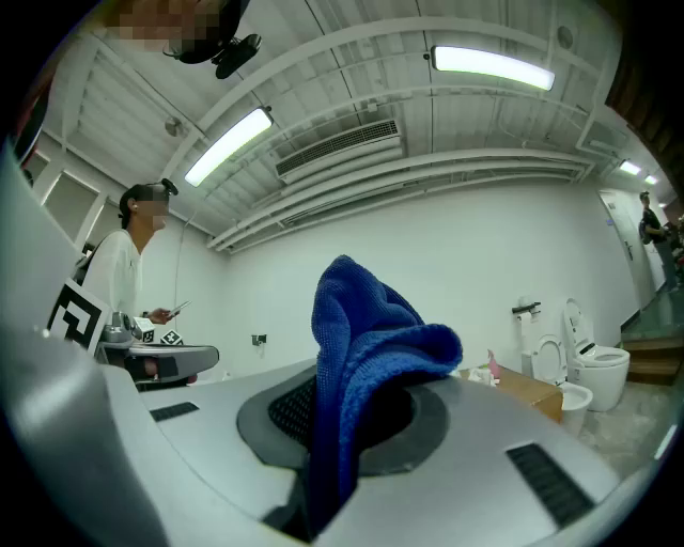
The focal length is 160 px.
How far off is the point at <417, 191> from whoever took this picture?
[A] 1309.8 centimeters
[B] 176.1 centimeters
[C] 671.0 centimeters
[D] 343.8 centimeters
[B] 176.1 centimeters
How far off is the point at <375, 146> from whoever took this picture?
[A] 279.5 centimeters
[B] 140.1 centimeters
[B] 140.1 centimeters
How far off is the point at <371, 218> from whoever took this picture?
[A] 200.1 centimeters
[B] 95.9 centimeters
[A] 200.1 centimeters
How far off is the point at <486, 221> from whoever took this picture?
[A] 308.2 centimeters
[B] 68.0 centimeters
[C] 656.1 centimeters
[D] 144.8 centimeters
[D] 144.8 centimeters
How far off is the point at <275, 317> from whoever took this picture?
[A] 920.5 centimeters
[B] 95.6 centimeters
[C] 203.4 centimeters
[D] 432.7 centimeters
[C] 203.4 centimeters
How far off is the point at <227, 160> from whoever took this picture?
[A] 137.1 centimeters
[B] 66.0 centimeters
[A] 137.1 centimeters
